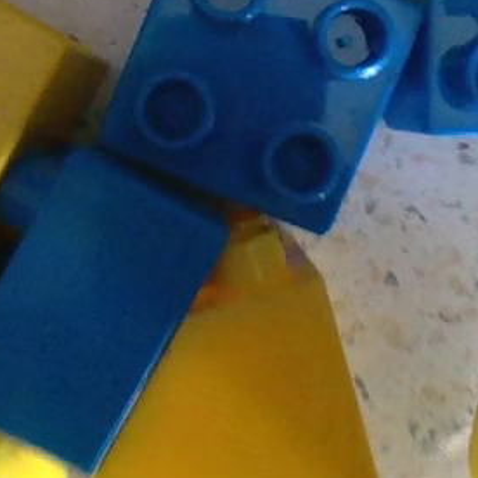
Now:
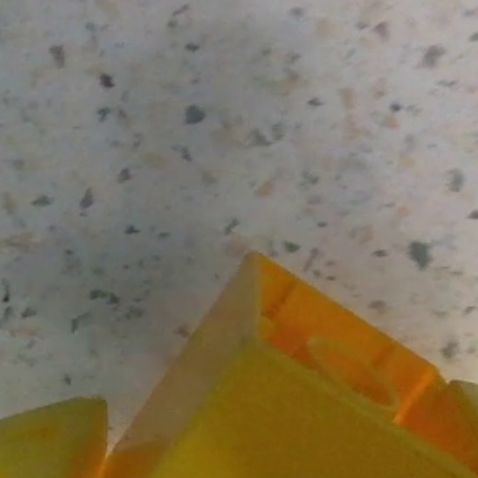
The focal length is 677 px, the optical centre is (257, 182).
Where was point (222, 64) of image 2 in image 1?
out of view
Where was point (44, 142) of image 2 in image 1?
out of view
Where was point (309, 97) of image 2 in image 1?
out of view
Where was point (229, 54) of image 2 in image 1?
out of view
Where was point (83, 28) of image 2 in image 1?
out of view
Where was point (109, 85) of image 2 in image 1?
out of view
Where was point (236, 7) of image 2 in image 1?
out of view
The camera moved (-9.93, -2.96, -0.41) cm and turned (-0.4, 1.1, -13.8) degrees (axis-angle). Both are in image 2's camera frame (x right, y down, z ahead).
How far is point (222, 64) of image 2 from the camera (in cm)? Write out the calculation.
In image 1: out of view, so can't triangulate
Depth: about 9.4 cm
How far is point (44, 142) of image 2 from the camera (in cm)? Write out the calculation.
In image 1: out of view, so can't triangulate
Depth: about 9.3 cm
